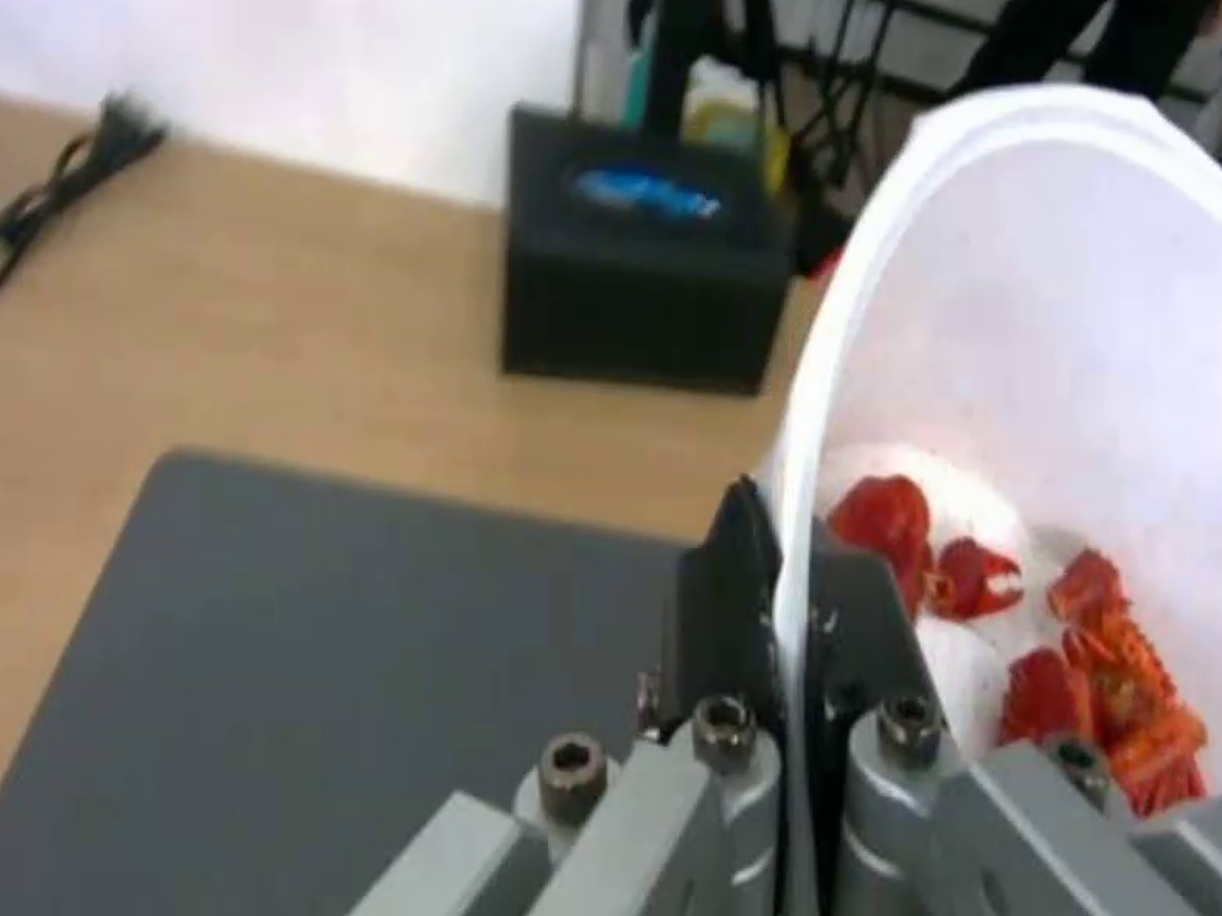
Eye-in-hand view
From the camera's point of view, is the black box or the bowl farther away?

black box

From this photo, how wide is the black box, in metres? Just the number.

0.201

